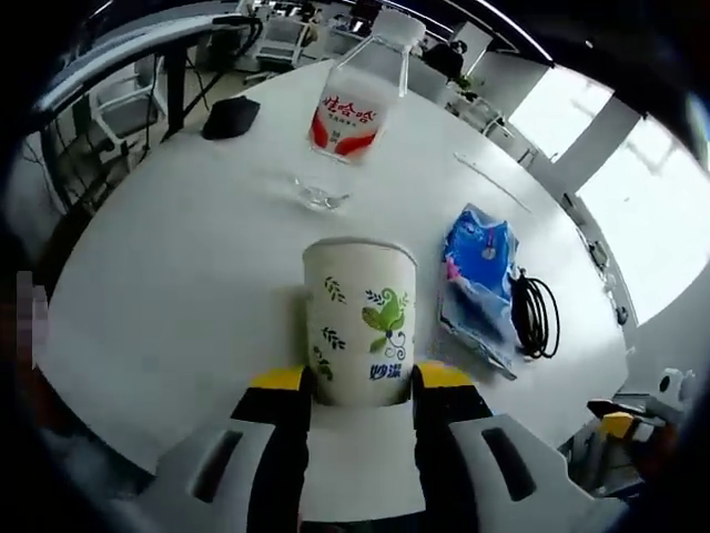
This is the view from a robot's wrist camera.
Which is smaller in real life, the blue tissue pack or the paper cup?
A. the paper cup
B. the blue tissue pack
A.
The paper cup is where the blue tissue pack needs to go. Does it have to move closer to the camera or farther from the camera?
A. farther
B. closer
B.
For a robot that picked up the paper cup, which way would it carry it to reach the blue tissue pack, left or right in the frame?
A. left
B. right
B.
